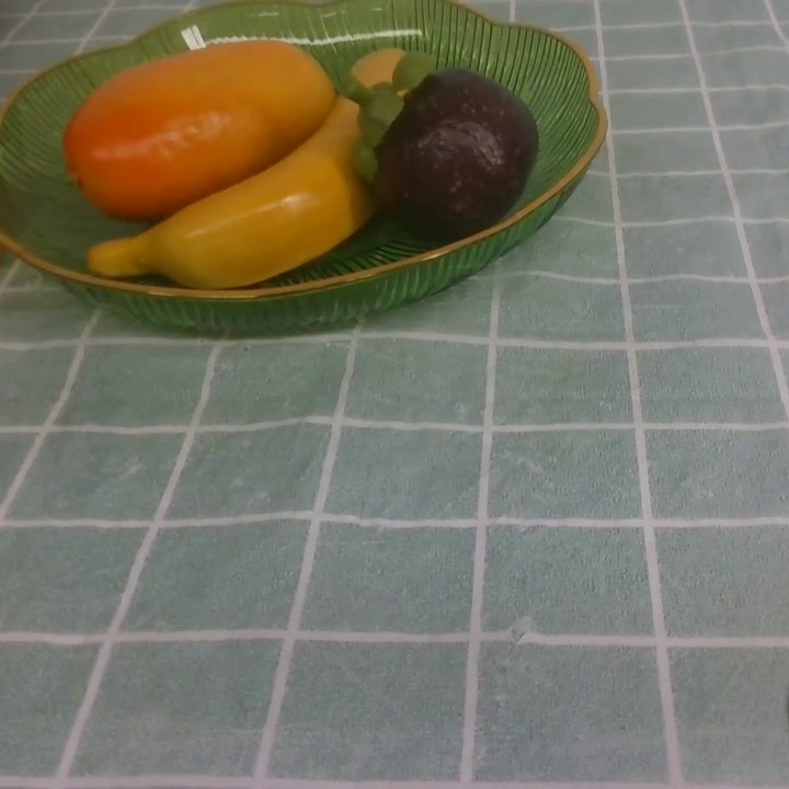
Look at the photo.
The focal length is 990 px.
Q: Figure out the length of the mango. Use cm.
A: 10.7 centimetres.
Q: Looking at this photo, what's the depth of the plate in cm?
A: 32.1 centimetres.
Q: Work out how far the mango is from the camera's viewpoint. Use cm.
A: 36.6 centimetres.
